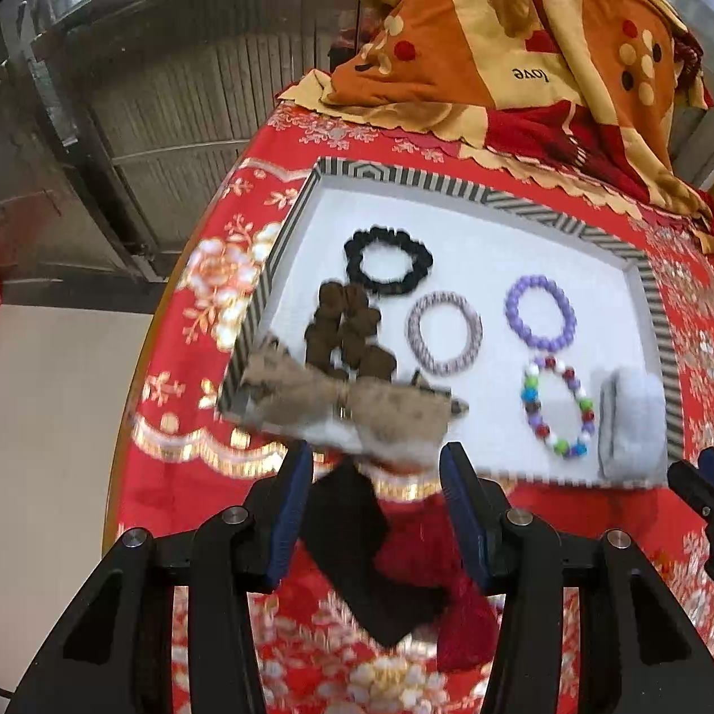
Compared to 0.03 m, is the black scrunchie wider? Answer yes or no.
Yes

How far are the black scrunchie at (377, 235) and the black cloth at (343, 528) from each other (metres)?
0.205 m

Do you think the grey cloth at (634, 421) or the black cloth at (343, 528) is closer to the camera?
The black cloth

